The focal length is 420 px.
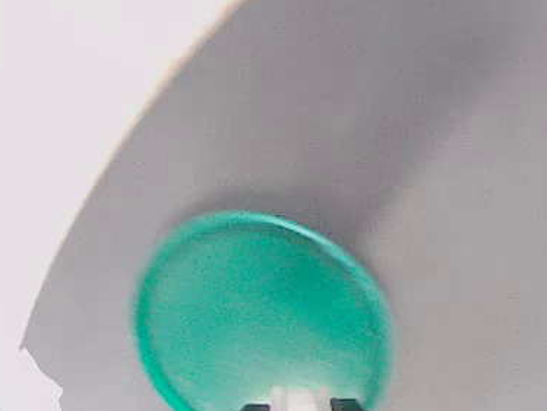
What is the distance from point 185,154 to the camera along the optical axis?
0.14 metres

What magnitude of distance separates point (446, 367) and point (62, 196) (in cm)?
15.7

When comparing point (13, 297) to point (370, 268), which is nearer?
point (370, 268)

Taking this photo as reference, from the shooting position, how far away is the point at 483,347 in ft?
0.39

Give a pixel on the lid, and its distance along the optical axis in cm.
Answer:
[258,318], 12.8 cm

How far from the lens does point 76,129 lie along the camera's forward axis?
5.60 inches

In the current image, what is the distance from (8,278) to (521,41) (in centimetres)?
25.2

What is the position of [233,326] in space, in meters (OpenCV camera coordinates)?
(-0.014, 0.039, 0.129)

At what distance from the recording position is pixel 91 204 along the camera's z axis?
0.14 meters

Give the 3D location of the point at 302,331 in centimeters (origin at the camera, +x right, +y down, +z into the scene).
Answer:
(0.8, 4.0, 12.6)

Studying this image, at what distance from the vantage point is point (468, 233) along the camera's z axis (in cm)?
12.1

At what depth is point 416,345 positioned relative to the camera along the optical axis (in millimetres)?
122

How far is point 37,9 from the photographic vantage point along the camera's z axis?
15.5 cm

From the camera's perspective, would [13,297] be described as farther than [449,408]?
Yes

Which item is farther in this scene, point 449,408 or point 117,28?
point 117,28

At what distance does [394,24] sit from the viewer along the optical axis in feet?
0.41

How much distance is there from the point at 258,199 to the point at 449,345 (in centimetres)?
8.0

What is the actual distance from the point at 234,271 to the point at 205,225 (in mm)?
17
